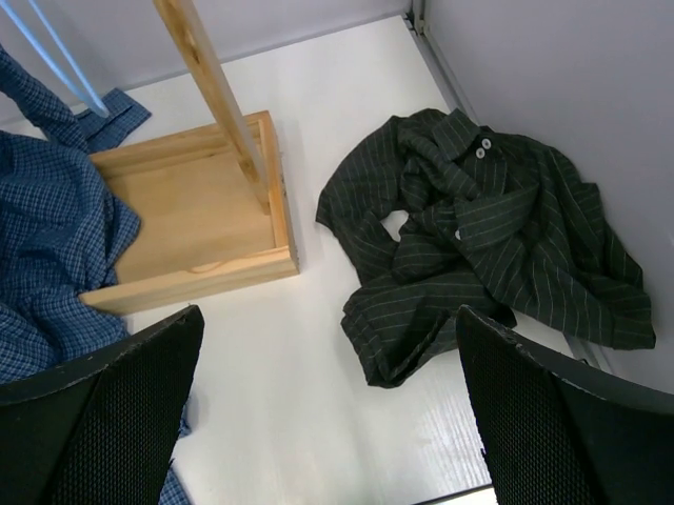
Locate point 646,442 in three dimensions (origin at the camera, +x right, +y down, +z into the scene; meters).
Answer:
(0.045, 0.027, 0.059)

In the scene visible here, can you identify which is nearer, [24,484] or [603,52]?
[24,484]

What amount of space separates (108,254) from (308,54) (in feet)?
1.486

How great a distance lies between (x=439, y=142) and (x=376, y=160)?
91 millimetres

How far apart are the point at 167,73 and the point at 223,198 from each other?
32.2cm

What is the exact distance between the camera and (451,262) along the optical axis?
0.457 metres

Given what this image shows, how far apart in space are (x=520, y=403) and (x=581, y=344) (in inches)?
16.74

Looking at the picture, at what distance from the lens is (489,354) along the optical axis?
0.118 m

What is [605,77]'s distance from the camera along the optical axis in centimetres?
35.8

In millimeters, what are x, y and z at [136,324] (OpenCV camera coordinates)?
(-253, 87, 519)

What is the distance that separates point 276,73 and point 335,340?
18.38 inches

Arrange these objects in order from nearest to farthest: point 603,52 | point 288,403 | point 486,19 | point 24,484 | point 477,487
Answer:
point 24,484, point 603,52, point 477,487, point 288,403, point 486,19

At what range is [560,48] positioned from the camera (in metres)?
0.403

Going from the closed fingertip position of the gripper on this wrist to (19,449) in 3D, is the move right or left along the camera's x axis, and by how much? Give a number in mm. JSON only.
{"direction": "left", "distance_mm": 45}

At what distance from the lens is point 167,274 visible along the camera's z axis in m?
0.541

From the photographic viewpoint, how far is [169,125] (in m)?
0.667

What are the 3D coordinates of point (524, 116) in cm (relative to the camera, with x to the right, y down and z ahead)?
(23.1, -17.2, 50.2)

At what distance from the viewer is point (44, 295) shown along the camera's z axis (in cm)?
48.0

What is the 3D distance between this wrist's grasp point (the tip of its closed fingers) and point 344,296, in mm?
355

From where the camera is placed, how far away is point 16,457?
0.062 metres

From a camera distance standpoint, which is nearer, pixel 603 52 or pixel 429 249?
pixel 603 52

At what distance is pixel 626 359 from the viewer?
43.7 centimetres

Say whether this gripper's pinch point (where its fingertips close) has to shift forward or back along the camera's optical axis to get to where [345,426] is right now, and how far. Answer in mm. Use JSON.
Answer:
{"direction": "forward", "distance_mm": 289}

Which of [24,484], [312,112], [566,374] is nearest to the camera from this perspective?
[24,484]

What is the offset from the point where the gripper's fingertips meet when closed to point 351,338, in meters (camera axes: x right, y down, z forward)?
(0.018, 0.061, 0.260)

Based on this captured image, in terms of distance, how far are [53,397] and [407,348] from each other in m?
0.350
